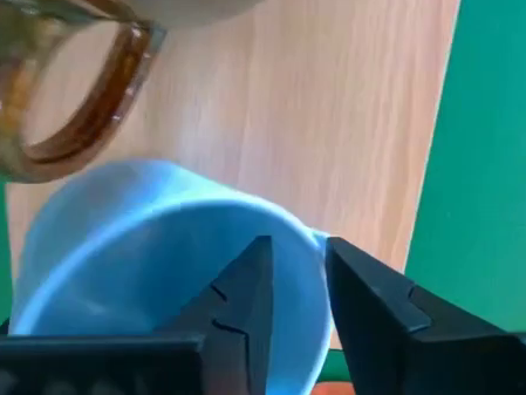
Needed: the hand-frame displacement taking the fingertips to the brown-gold mug. In metres, please.
Answer: Left: 0.053 m, up: 0.062 m, back: 0.021 m.
